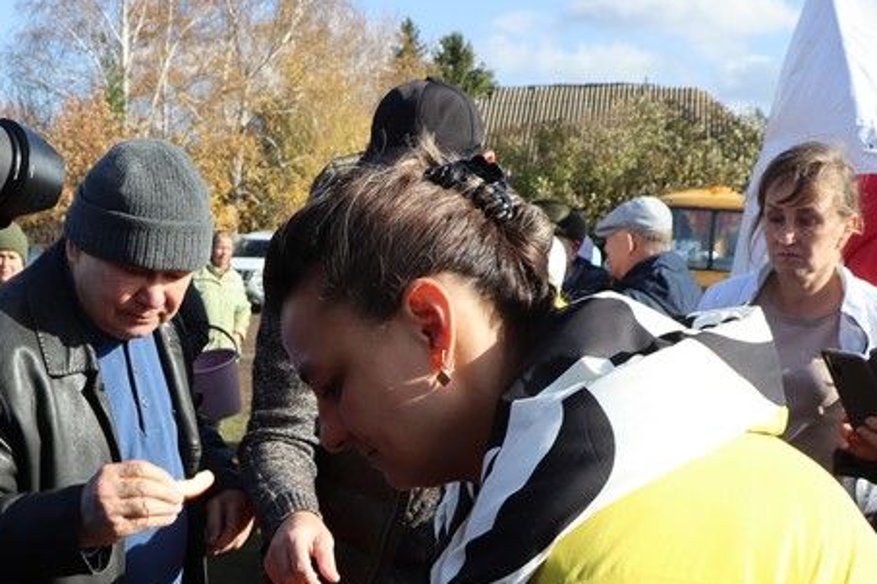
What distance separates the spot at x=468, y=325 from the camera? Approx. 1.48m
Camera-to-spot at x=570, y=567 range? Approx. 1.31m
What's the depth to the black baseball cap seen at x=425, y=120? Approx. 2.74m
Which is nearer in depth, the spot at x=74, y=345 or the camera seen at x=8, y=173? The camera seen at x=8, y=173
